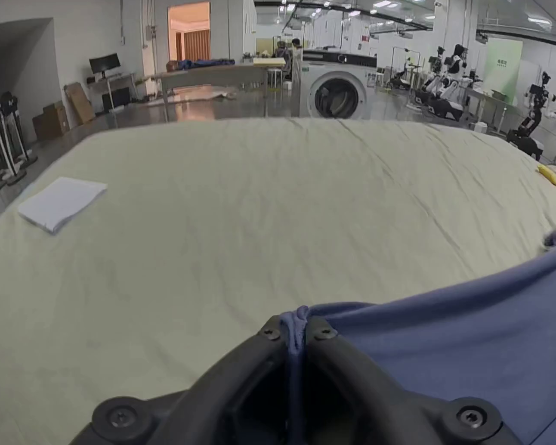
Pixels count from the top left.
1. How far does the spot at [471, 232] lie from the point of view of this shot? Answer in a sentence.
The range from the camera to the spot at [471, 232] is 0.325 m.
2. How far does the spot at [91, 208] lie from the point of view of this shot? Answer in a sentence.
The range from the camera to the spot at [91, 208] is 0.364 m.
3. How far does the spot at [450, 168] lie from the point of view of this shot? Answer in a sentence.
The range from the camera to the spot at [450, 168] is 0.514 m.
4. How far does the spot at [168, 341] lie from the point of view of this shot? Answer in a sentence.
The range from the camera to the spot at [168, 341] is 0.206 m.
5. How far does the spot at [466, 264] lie from the point of view of this shot? Answer in a sentence.
The range from the camera to the spot at [466, 264] is 0.275 m.
6. How far does the spot at [137, 42] lie from the point of view of this shot? Answer in a sentence.
The range from the camera to the spot at [137, 42] is 4.108 m.
7. How far back from the lens is the spot at [443, 89]? Answer in a sentence.
The camera is separated from the spot at [443, 89] by 3.585 m.
